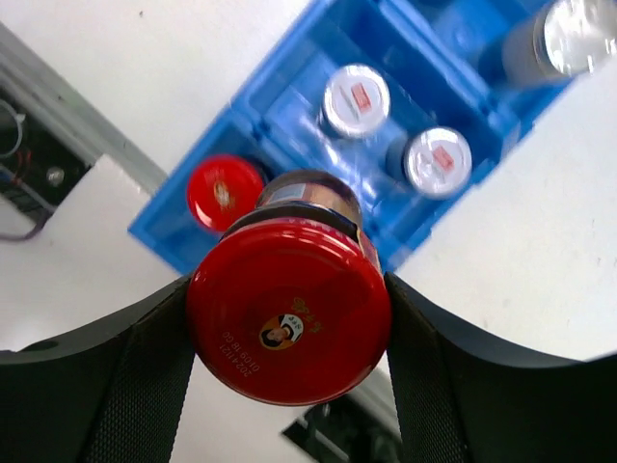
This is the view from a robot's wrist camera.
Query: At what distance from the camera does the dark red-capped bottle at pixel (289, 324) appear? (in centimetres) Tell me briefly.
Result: Roughly 11.8 cm from the viewpoint.
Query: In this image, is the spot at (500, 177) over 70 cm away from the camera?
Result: no
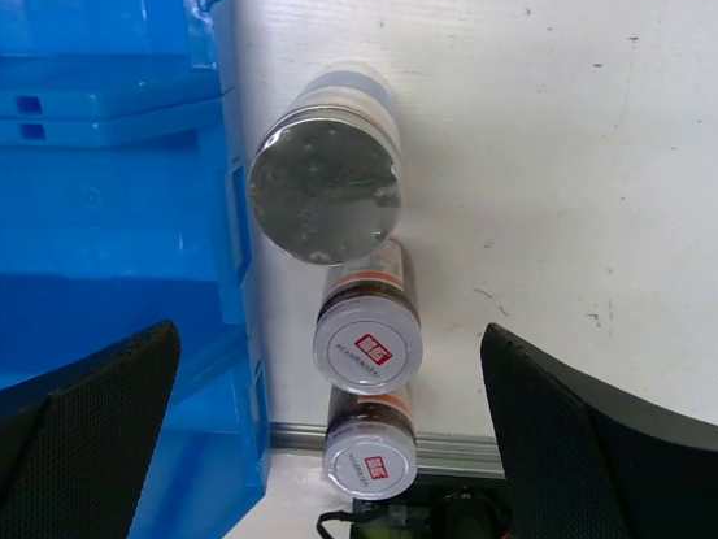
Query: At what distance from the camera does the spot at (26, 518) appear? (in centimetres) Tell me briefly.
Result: Roughly 7.9 cm from the viewpoint.
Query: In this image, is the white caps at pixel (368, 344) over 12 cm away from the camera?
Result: yes
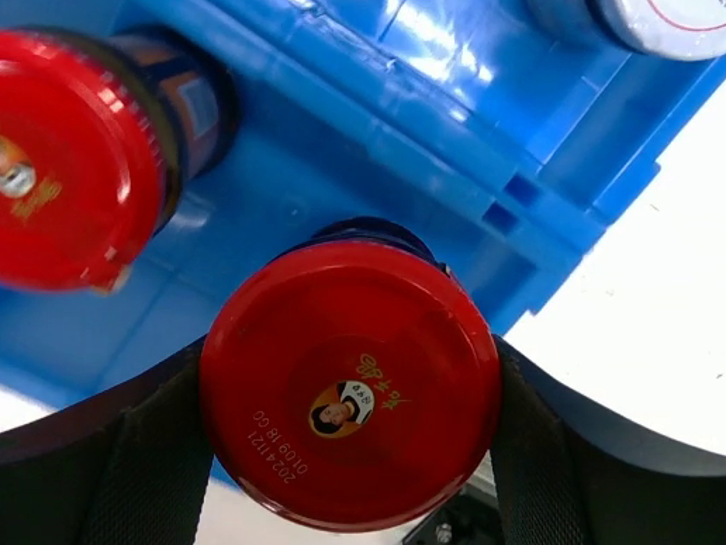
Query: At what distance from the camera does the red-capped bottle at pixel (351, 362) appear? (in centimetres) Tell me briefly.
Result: Roughly 11.9 cm from the viewpoint.
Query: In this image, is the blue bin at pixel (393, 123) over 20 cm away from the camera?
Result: no
